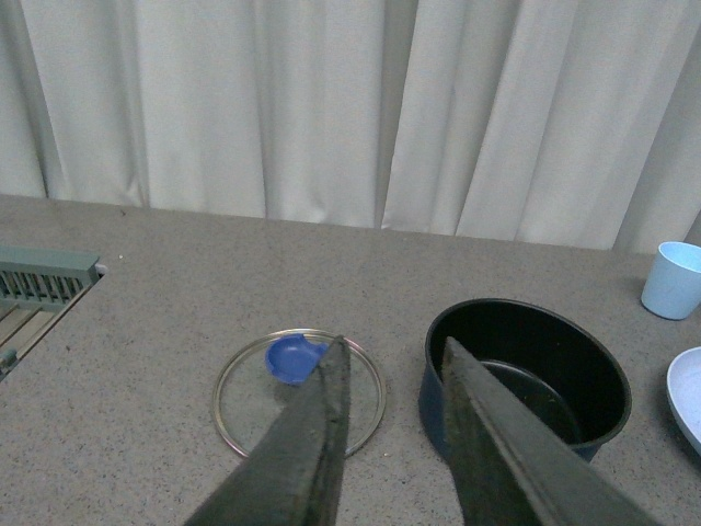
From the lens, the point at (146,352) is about 0.47 m away.
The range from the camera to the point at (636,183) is 0.68 m.
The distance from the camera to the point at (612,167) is 0.65 m.
